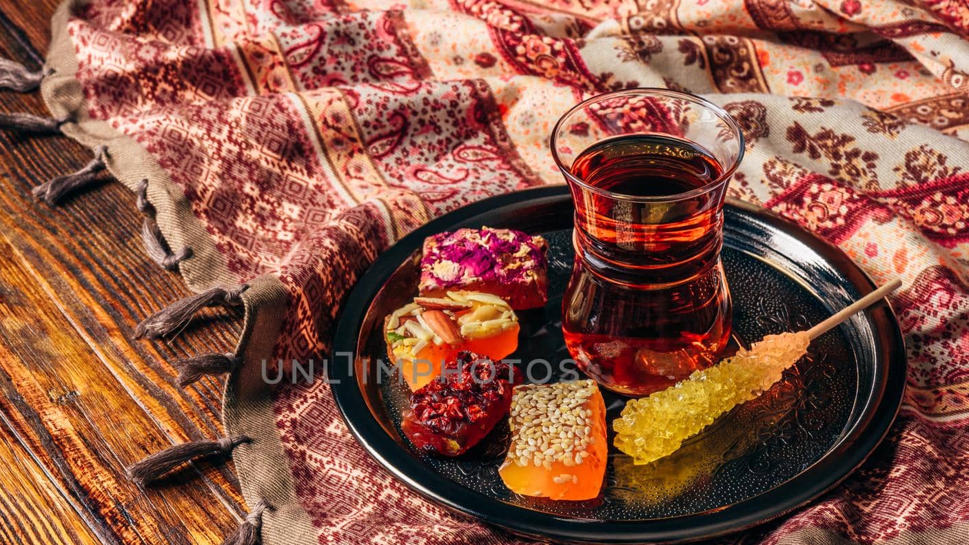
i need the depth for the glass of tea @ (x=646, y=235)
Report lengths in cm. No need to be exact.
roughly 66 cm
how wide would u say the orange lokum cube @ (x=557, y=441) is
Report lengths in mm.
roughly 39 mm
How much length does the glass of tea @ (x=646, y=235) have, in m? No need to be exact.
roughly 0.13 m
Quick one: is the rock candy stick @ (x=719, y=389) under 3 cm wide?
yes
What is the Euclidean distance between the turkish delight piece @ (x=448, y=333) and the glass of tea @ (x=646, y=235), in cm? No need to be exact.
roughly 10 cm
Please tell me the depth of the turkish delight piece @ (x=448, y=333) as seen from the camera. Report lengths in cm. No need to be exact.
roughly 70 cm
